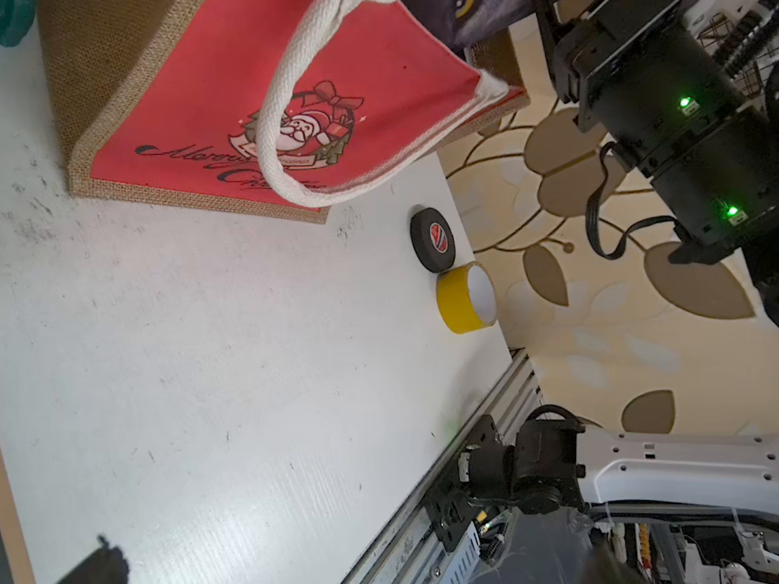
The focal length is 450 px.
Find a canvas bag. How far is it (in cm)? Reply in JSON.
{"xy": [221, 24], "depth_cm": 22.3}
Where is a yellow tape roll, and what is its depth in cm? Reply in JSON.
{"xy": [465, 292], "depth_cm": 61.2}
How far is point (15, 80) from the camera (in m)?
0.310
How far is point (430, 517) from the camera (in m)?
0.512
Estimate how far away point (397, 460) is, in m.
0.502
